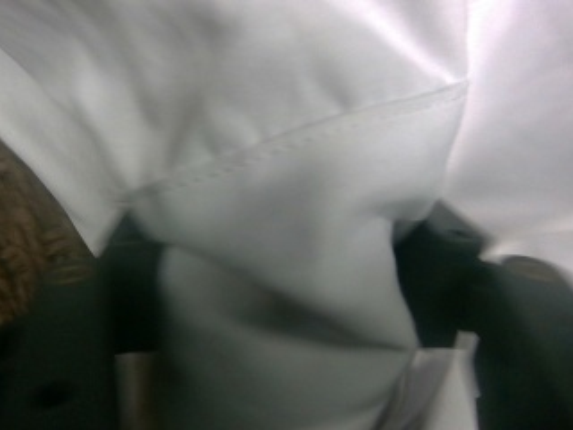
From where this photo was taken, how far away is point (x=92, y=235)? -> Measured from the camera, point (x=92, y=235) is 8.9 cm away.
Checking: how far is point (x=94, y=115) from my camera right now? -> Seen from the camera, point (x=94, y=115) lies at a depth of 8.6 cm.
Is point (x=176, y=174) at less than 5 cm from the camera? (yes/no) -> No.
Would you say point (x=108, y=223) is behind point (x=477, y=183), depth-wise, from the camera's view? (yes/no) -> No.
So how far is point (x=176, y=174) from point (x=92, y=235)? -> A string stretched from point (x=176, y=174) to point (x=92, y=235) would measure 2.5 cm.
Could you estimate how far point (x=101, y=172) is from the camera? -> Measured from the camera, point (x=101, y=172) is 8.8 cm away.
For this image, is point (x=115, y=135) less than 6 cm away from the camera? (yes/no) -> No.
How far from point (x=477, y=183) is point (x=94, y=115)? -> The direct distance between point (x=94, y=115) and point (x=477, y=183) works out to 10.5 cm.
